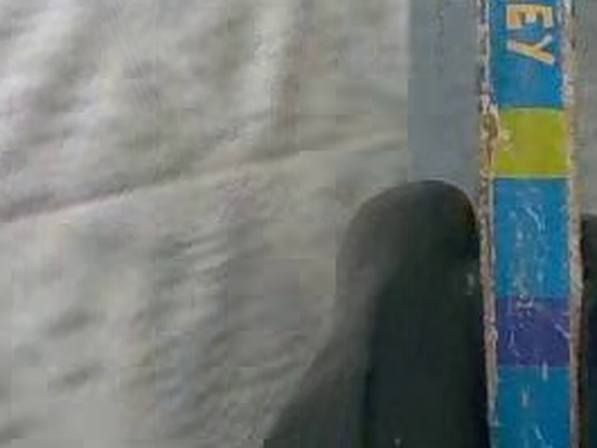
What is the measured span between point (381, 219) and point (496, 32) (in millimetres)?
20

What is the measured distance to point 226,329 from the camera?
29.6 centimetres

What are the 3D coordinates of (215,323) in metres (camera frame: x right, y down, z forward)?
(-0.025, 0.031, 0.296)

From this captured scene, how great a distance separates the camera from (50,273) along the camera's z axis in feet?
0.932

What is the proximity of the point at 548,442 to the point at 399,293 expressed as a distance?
1.6cm

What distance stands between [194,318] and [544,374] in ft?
0.771

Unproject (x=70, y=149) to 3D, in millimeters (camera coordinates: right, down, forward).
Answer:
(-72, -25, 313)

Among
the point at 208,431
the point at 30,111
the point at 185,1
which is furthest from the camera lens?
the point at 185,1

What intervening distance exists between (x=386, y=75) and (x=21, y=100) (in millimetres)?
160

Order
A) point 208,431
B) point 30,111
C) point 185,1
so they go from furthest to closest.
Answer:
1. point 185,1
2. point 30,111
3. point 208,431

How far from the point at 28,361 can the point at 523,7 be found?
21.5 cm

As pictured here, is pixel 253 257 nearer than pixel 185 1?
Yes

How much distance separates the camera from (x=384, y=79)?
40.6cm

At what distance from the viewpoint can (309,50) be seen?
15.57 inches

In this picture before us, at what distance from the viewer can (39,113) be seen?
1.038 ft

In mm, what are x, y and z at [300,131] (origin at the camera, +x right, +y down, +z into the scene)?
(2, -36, 363)

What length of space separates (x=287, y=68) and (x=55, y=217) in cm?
12.6

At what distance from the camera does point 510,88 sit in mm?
77

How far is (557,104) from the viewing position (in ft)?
0.248

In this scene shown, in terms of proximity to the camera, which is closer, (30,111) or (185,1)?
(30,111)

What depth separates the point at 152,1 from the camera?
371 mm

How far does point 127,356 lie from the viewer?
0.278m
